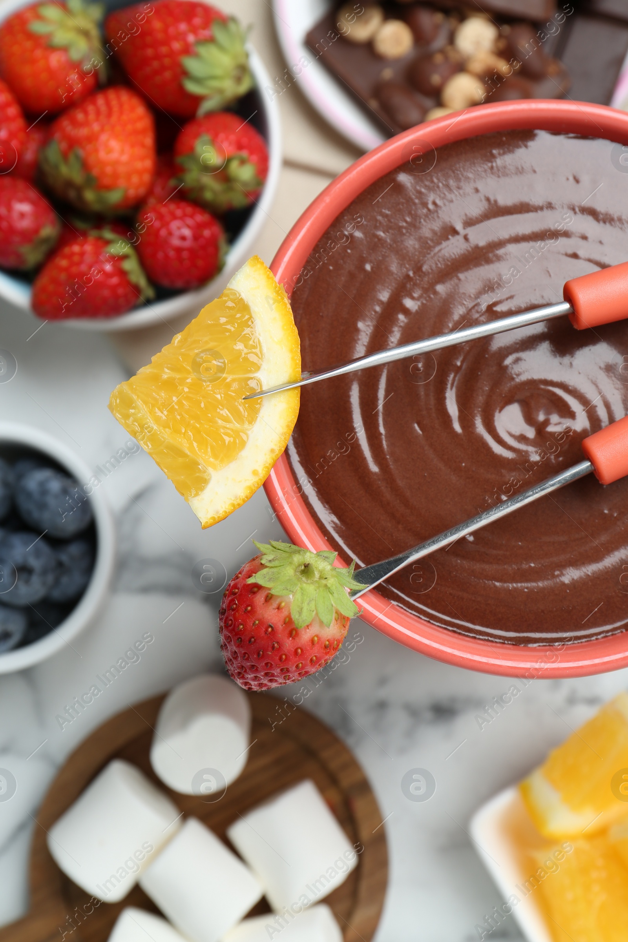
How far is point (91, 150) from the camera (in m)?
0.553
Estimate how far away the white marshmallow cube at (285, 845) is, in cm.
58.5
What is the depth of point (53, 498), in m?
0.562
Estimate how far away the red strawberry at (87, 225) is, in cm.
56.8
